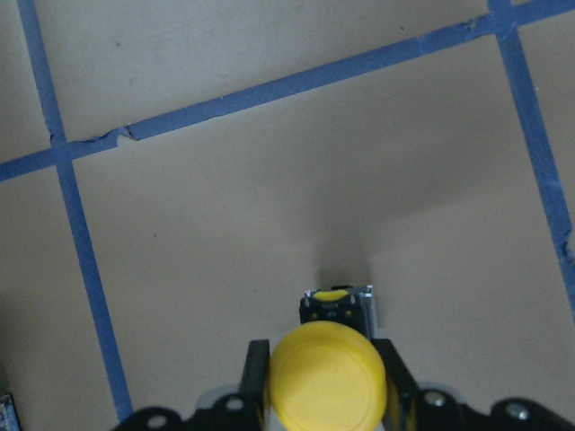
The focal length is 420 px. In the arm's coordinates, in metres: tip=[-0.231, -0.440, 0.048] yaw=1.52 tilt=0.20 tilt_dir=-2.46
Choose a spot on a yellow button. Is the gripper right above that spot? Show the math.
Yellow button: at (326, 368)
Where the gripper would land: (320, 365)
Gap right in the image ≈ 0.004 m
Gap up in the image ≈ 0.007 m
Image right, in the arm's axes = (cos(yaw), sin(yaw)) = (cos(1.52), sin(1.52)) = (0.051, 0.999)
Image up, in the arm's axes = (-sin(yaw), cos(yaw)) = (-0.999, 0.051)
Move = gap right × image right + gap up × image up = 0.004 × (0.051, 0.999) + 0.007 × (-0.999, 0.051) = (-0.007, 0.004) m
New position = tip + move = (-0.231, -0.440) + (-0.007, 0.004) = (-0.238, -0.436) m
Length of the move = √((-0.007)² + 0.004²) = 0.008 m
Lined up (within 0.02 m)? 0.008 < 0.02, so yes
